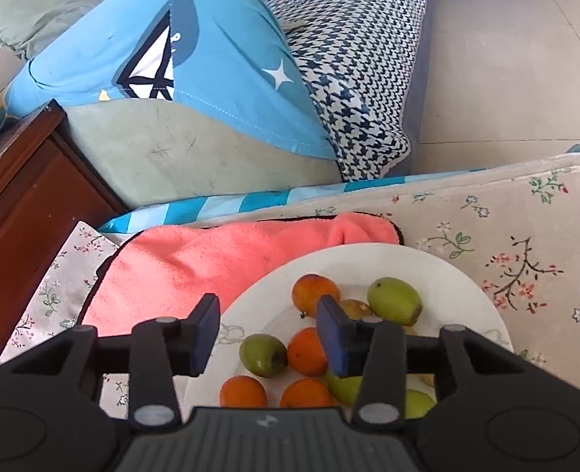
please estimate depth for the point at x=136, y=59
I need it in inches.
Approximately 11.7 inches.

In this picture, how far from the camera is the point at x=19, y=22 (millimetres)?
Somewhere near 504 millimetres.

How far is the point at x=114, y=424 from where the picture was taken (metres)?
About 0.053 metres from the camera.

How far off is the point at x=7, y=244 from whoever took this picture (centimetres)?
35.6 centimetres from the camera.

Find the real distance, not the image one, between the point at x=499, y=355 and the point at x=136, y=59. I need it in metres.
Approximately 0.344 metres.

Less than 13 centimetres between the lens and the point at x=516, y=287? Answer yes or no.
No.

